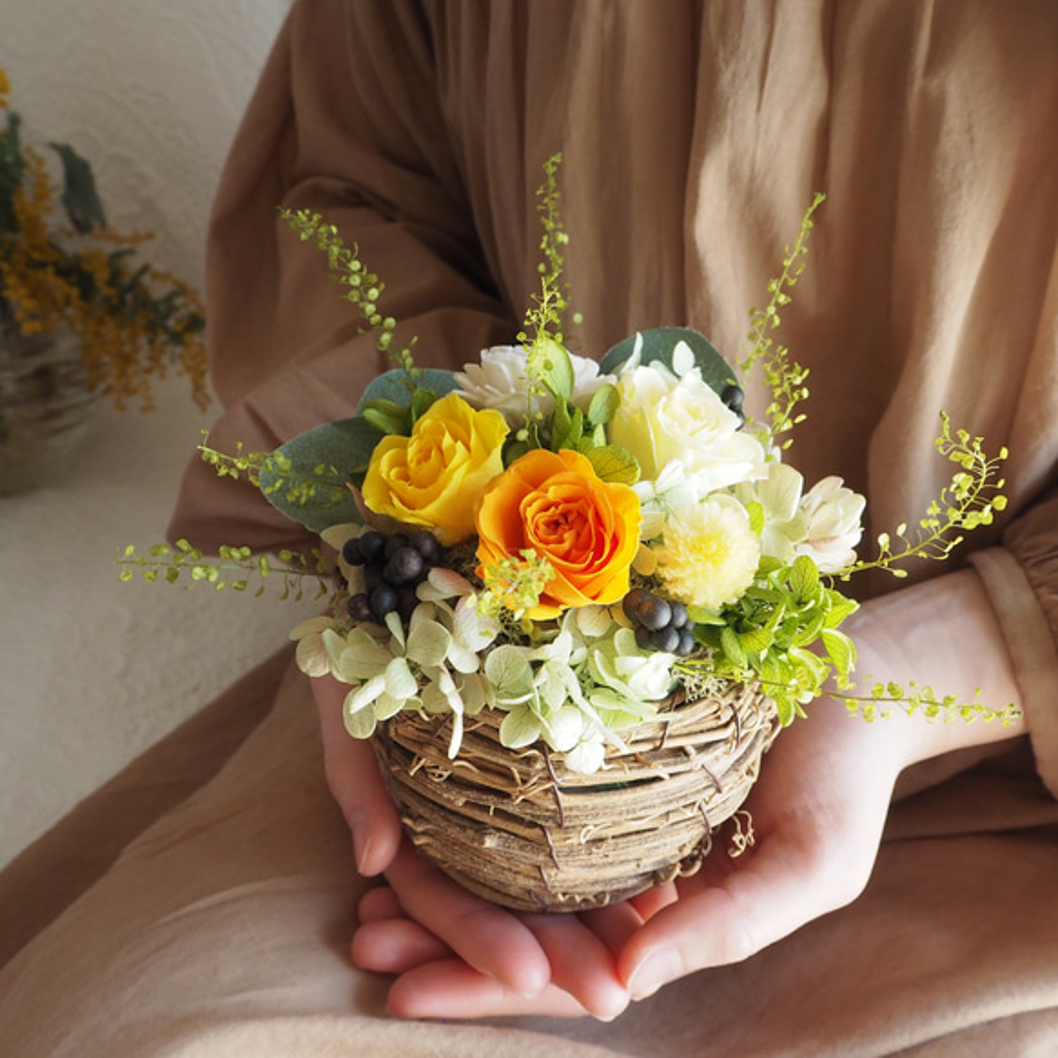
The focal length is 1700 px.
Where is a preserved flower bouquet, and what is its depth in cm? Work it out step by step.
Location: (574, 587)
Opposite edges: (131, 550), (995, 710)
Size in pixels = sqrt((995 - 131)^2 + (710 - 550)^2) = 879 px
Real size: about 22.8 cm
Distance = focal length * real size / size in pixels = 1700 * 22.8 / 879 = 44.1 cm
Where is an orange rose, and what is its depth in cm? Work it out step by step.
Location: (561, 527)
Opposite edges: (499, 476), (626, 583)
Size in pixels = sqrt((626 - 499)^2 + (583 - 476)^2) = 166 px
Real size: about 4.0 cm
Distance = focal length * real size / size in pixels = 1700 * 4.0 / 166 = 41.0 cm
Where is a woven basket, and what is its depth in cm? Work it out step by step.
Location: (570, 812)
Opposite edges: (403, 819), (755, 779)
Size in pixels = sqrt((755 - 403)^2 + (819 - 779)^2) = 354 px
Real size: about 9.8 cm
Distance = focal length * real size / size in pixels = 1700 * 9.8 / 354 = 47.1 cm
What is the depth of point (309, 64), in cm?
66.9
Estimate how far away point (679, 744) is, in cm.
45.4
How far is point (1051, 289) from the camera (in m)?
0.492
